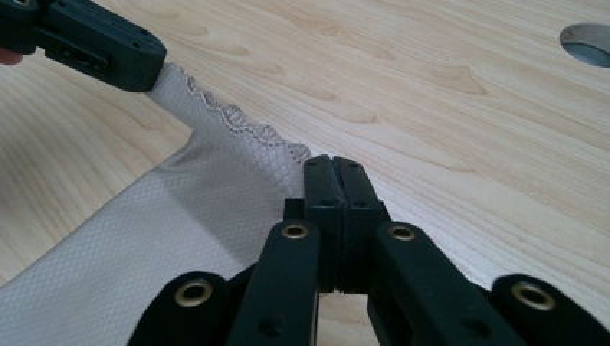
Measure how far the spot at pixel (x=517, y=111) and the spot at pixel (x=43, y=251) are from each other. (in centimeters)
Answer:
about 29.4 cm
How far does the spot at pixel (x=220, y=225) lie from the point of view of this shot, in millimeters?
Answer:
about 159 mm
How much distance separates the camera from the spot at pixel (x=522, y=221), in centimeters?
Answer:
about 16.1 cm
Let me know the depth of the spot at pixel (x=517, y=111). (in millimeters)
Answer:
about 198 mm
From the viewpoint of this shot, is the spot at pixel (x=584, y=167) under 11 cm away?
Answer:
nope
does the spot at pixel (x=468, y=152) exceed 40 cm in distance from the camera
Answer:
nope
